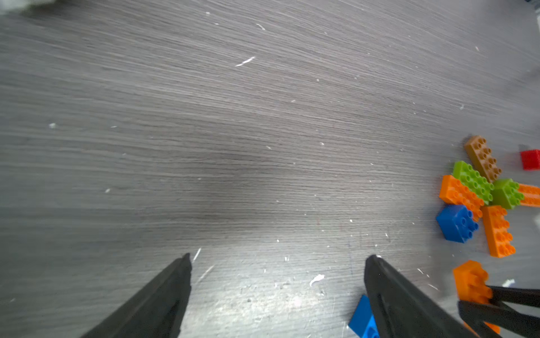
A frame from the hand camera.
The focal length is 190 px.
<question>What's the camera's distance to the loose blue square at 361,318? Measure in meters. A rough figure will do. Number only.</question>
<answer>0.18</answer>
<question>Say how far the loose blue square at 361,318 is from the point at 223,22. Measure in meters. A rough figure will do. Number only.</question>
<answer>0.31</answer>
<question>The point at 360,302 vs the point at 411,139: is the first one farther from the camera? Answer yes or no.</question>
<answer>no</answer>
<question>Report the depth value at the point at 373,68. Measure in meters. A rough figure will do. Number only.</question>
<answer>0.25</answer>
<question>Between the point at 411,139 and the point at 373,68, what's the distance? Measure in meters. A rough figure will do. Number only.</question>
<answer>0.10</answer>
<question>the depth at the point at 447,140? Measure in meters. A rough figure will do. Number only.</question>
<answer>0.28</answer>
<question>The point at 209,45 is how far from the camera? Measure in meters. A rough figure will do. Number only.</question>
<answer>0.19</answer>
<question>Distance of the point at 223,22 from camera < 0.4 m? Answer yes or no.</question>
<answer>yes</answer>
